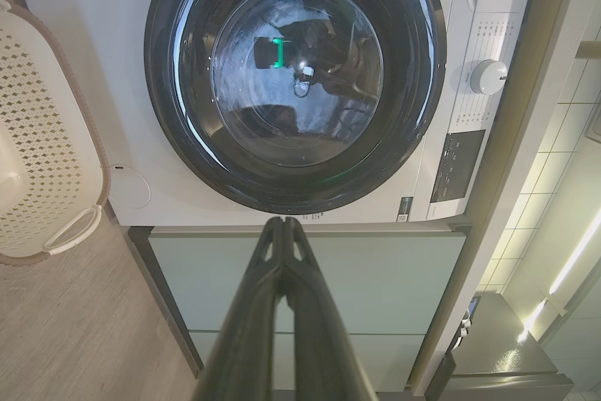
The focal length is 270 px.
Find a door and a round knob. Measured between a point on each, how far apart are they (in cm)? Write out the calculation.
Door: pixel (170, 111), depth ≈ 47.2 cm
Round knob: pixel (487, 76), depth ≈ 44.3 cm
Gap across the image ≈ 54.1 cm
Depth gap = 47.2 - 44.3 = 2.9 cm
Distance = sqrt(gap across the image^2 + depth gap^2) = sqrt(54.1^2 + 2.9^2) = 54.2 cm
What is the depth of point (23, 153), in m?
0.441
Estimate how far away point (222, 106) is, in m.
0.504
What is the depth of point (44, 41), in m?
0.362
